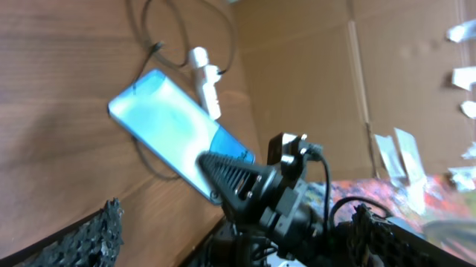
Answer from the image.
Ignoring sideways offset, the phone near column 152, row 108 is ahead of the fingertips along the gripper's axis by 17.0 cm.
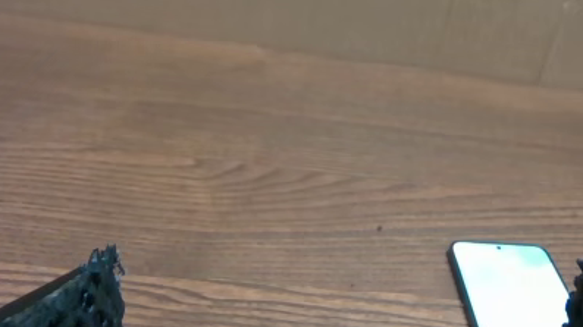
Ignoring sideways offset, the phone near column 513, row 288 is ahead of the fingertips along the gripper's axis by 16.3 cm.
